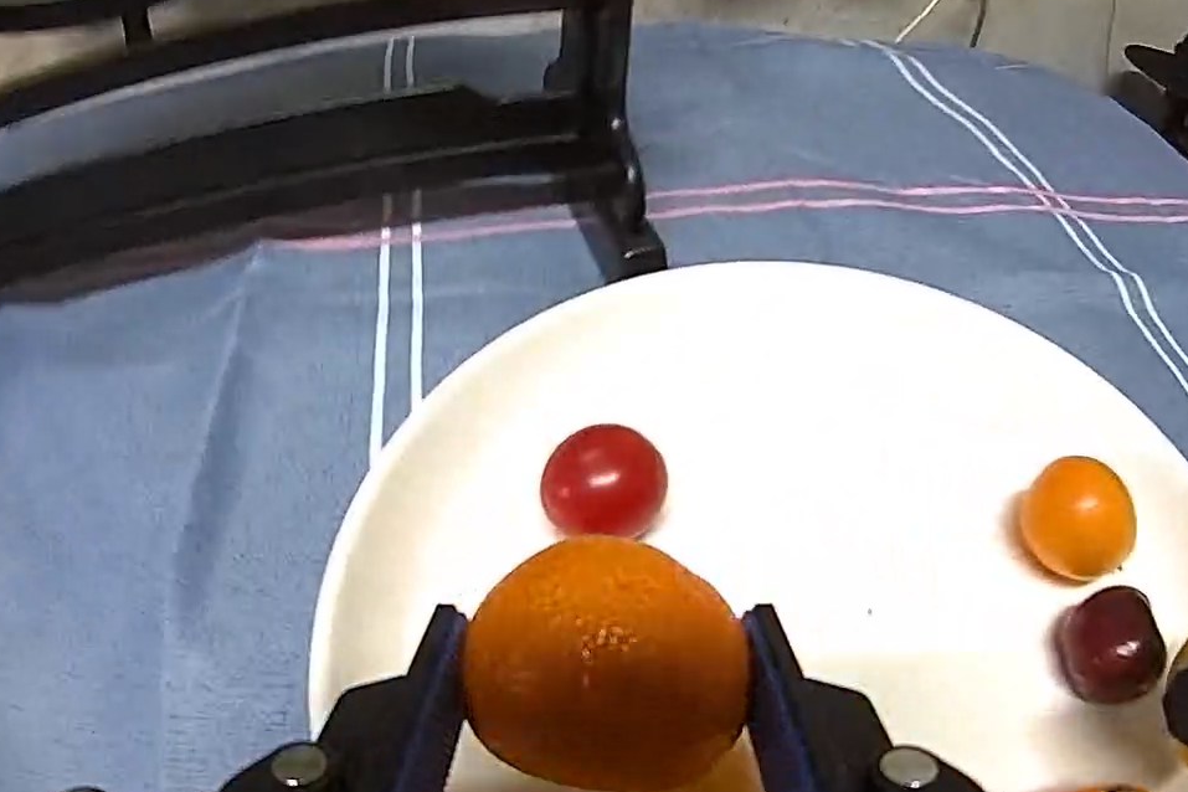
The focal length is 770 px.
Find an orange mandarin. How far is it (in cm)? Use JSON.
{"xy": [601, 632], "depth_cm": 9.9}
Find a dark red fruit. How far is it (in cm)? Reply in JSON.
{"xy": [1111, 642], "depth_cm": 16.0}
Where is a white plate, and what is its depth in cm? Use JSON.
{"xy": [725, 309], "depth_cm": 23.7}
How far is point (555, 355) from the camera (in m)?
0.22
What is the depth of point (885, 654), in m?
0.18
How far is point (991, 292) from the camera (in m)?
0.28
